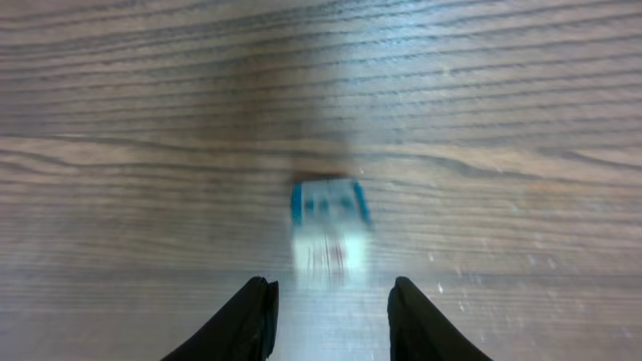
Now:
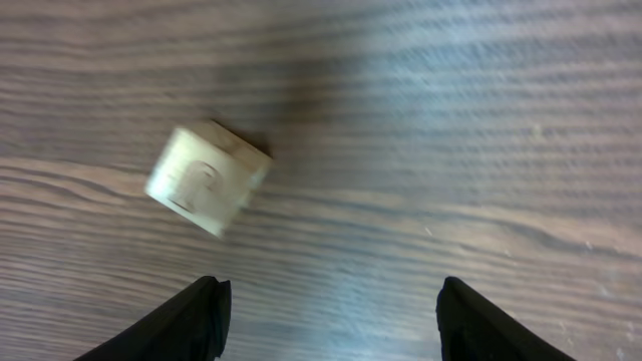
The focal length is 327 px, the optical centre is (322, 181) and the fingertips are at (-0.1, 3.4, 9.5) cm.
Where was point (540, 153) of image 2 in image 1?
[450, 91]
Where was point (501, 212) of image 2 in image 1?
[422, 147]
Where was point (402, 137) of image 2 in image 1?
[330, 86]
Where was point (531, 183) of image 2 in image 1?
[445, 118]
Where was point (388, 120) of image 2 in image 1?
[320, 71]
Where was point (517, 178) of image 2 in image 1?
[433, 116]
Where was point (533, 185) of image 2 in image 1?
[447, 120]
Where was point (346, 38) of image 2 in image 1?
out of view
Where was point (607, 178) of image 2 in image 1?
[508, 109]
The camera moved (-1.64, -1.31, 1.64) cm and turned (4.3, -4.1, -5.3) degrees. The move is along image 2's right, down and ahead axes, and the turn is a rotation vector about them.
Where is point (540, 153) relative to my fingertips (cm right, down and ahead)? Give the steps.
In image 1: (450, 91)
Lens distortion: small
Without the rotation = (450, 91) rotated by (-4.3, 4.1, 5.3) degrees = (482, 128)
Disparity in x = 482 - 540 = -58 px
Pixels from centre = 482 - 322 = 160 px
Depth = (focal length * move right - pixels from centre * move ahead) / disparity = (327 * (-1.64) - 160 * 1.64) / (-58) = (-536.28 - 262.4) / (-58) = -798.68 / (-58) = 13.8 cm
Right of the camera = (x - centre x) * depth / focal length = (540 - 322) * 13.8 / 327 = 9.2 cm
Down from the camera = (y - centre y) * depth / focal length = (153 - 181) * 13.8 / 327 = -1.2 cm
Offset = (right, down, depth) - fingertips = (9.2, -1.2, 13.8) - (-0.1, 3.4, 9.5) = (9.3, -4.6, 4.3) cm
Between the fingers? no
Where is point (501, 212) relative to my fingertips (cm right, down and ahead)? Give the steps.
In image 1: (422, 147)
Lens distortion: small
Without the rotation = (422, 147) rotated by (-4.3, 4.1, 5.3) degrees = (449, 182)
Disparity in x = 449 - 501 = -52 px
Pixels from centre = 449 - 322 = 127 px
Depth = (focal length * move right - pixels from centre * move ahead) / disparity = (327 * (-1.64) - 127 * 1.64) / (-52) = (-536.28 - 208.28) / (-52) = -744.56 / (-52) = 14.3 cm
Right of the camera = (x - centre x) * depth / focal length = (501 - 322) * 14.3 / 327 = 7.8 cm
Down from the camera = (y - centre y) * depth / focal length = (212 - 181) * 14.3 / 327 = 1.4 cm
Offset = (right, down, depth) - fingertips = (7.8, 1.4, 14.3) - (-0.1, 3.4, 9.5) = (7.9, -2.0, 4.8) cm
Between the fingers? no
